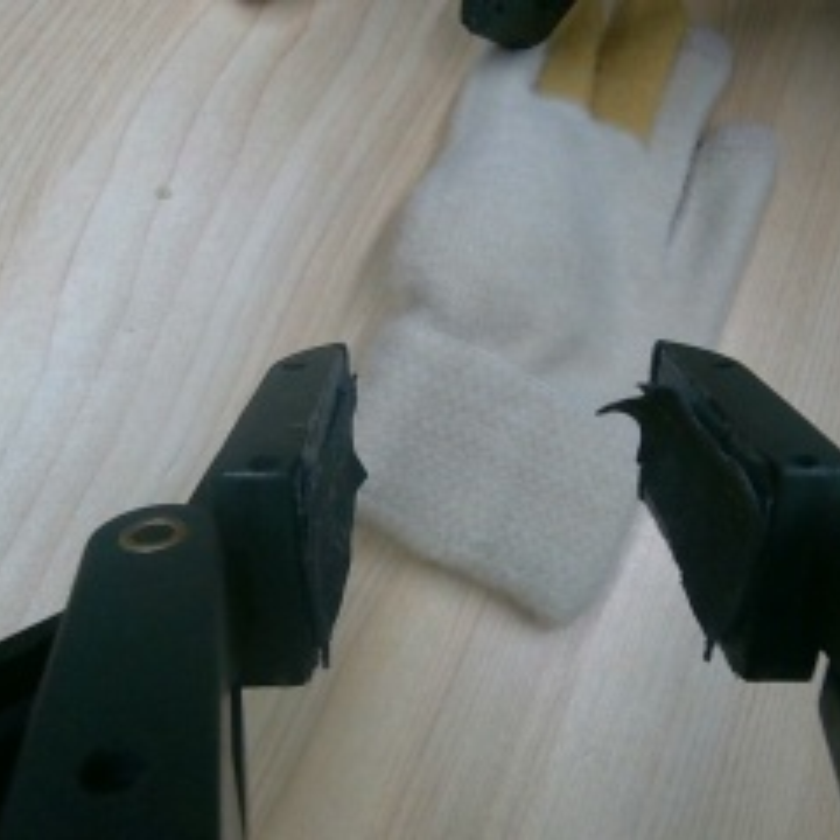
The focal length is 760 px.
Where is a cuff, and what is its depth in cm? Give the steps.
Location: (498, 509)
Endpoints: (441, 564), (533, 379)
Span in pixels = sqrt((533 - 441)**2 + (564 - 379)**2) = 207 px
Actual span ~ 5.1 cm
Depth = focal length * actual span / span in pixels = 760 * 5.1 / 207 = 18.7 cm
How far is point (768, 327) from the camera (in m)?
0.223
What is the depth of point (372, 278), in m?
0.209
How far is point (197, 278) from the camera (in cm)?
20.1
